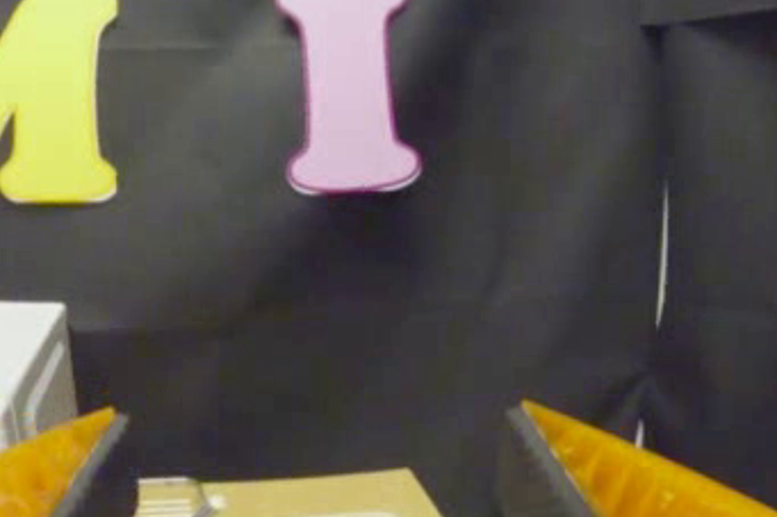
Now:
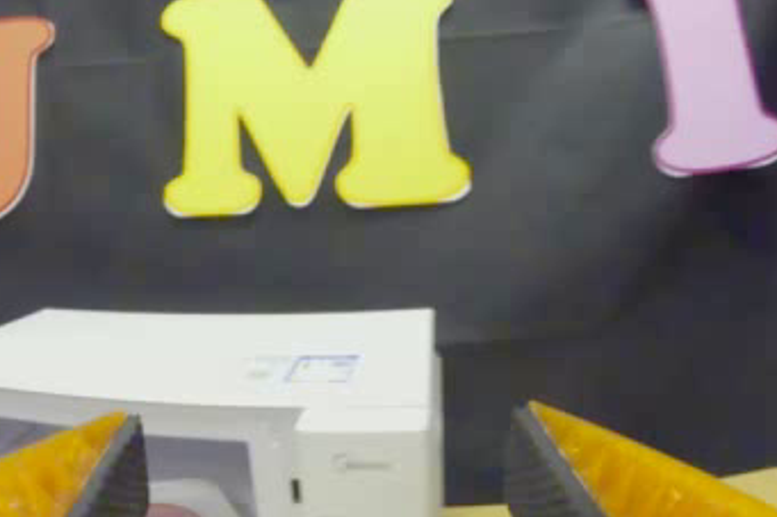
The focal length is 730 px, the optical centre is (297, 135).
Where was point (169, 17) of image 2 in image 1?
out of view
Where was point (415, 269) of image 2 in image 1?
[65, 263]
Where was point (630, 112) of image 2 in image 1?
[271, 131]
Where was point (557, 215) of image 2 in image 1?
[196, 221]
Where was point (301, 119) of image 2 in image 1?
out of view
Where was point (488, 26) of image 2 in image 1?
[150, 40]
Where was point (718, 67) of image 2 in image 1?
[359, 95]
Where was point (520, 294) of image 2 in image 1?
[159, 292]
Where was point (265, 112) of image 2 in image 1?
out of view
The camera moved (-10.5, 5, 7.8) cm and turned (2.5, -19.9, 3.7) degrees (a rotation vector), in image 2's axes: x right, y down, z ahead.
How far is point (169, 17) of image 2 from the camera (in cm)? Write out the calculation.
In image 1: out of view, so can't triangulate
Estimated depth: about 85.3 cm
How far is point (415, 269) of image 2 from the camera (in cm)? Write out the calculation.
In image 1: (65, 263)
Lens distortion: too large to triangulate
Estimated depth: about 78.1 cm
